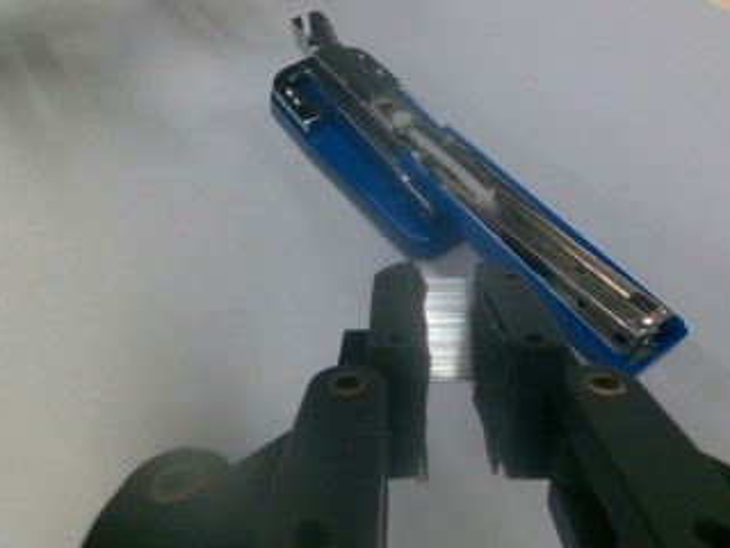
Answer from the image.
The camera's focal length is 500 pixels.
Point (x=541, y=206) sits 16 cm from the camera.
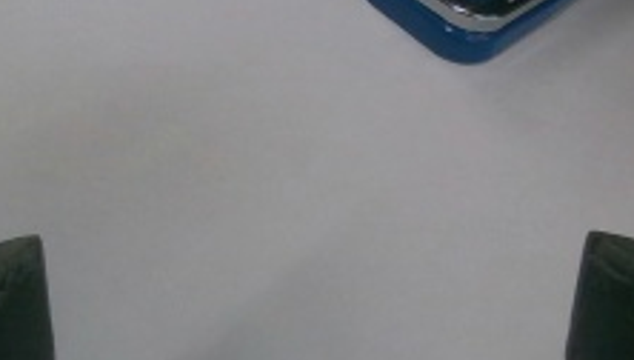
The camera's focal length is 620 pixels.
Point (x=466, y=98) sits 22 cm from the camera.
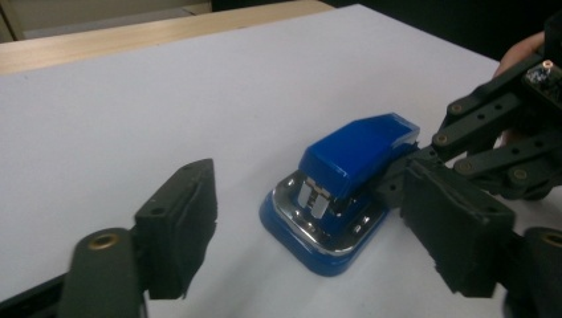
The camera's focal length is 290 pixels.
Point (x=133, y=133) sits 19 cm from the camera.
